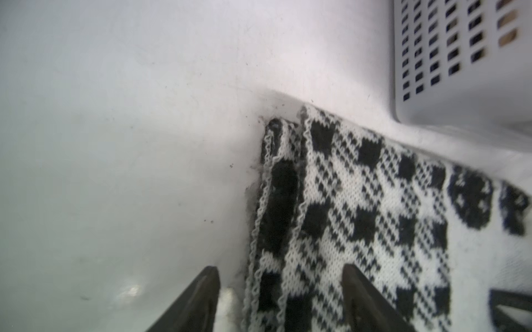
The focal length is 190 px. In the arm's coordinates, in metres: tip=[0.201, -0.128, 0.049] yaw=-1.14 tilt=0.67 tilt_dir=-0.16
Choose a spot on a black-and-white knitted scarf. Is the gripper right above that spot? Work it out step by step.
Black-and-white knitted scarf: pixel (363, 202)
Where the gripper would land: (266, 265)
Error right in the image: about 0.065 m
Error up in the image: about 0.029 m
Image right, in the arm's axes = (cos(yaw), sin(yaw)) = (cos(-1.14), sin(-1.14)) = (0.418, -0.909)
Image up, in the arm's axes = (-sin(yaw), cos(yaw)) = (0.909, 0.418)
Move = error right * image right + error up * image up = 0.065 * (0.418, -0.909) + 0.029 * (0.909, 0.418) = (0.054, -0.047) m
Target = tip + move = (0.201, -0.128) + (0.054, -0.047) = (0.255, -0.175) m
Length of the move = sqrt(0.054^2 + (-0.047)^2) = 0.072 m
Lined up (within 0.02 m)? 0.072 >= 0.02, so no
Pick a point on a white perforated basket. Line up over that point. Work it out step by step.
White perforated basket: pixel (464, 42)
Where the gripper would land: (266, 265)
Error right in the image: about 0.129 m
Error up in the image: about 0.130 m
Image right, in the arm's axes = (cos(yaw), sin(yaw)) = (cos(-1.14), sin(-1.14)) = (0.418, -0.909)
Image up, in the arm's axes = (-sin(yaw), cos(yaw)) = (0.909, 0.418)
Move = error right * image right + error up * image up = 0.129 * (0.418, -0.909) + 0.130 * (0.909, 0.418) = (0.172, -0.063) m
Target = tip + move = (0.201, -0.128) + (0.172, -0.063) = (0.373, -0.191) m
Length of the move = sqrt(0.172^2 + (-0.063)^2) = 0.183 m
Lined up to begin with (within 0.02 m)? 0.183 >= 0.02, so no
